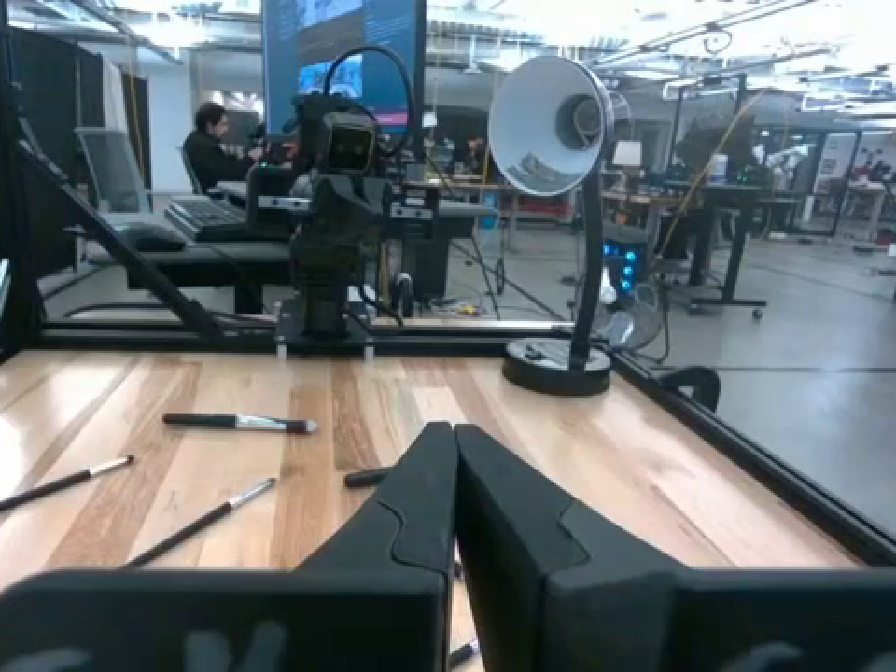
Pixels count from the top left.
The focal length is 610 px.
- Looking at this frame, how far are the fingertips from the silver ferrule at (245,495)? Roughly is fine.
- Distance is 37 centimeters.
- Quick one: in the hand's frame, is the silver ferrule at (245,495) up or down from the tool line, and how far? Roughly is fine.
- You'd move 21 centimeters down.
